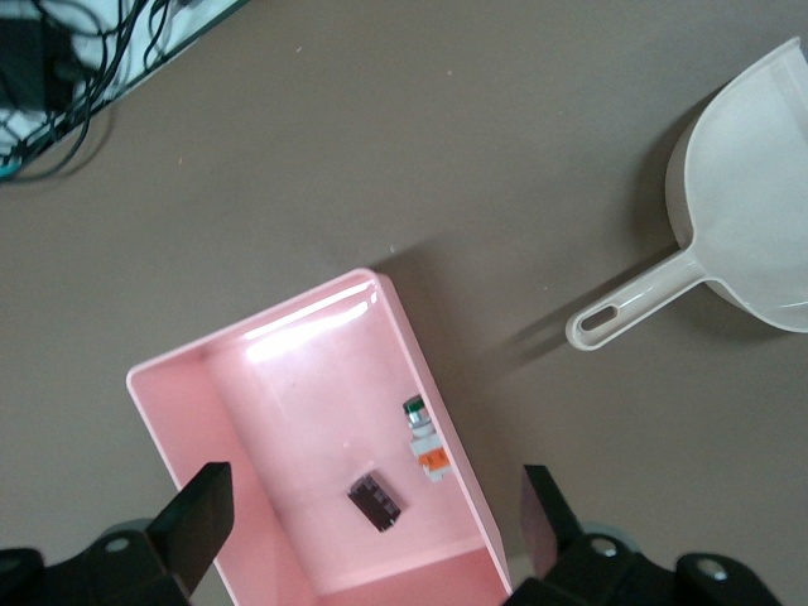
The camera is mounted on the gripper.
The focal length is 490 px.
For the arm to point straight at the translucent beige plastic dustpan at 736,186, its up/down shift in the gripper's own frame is 14.6cm up.
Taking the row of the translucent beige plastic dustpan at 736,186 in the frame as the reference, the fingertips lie below it.
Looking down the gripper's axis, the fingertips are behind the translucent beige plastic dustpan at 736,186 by 27.9cm.
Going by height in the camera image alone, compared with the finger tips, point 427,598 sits lower.
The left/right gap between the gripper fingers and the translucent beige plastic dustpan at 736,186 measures 30.0cm to the right.
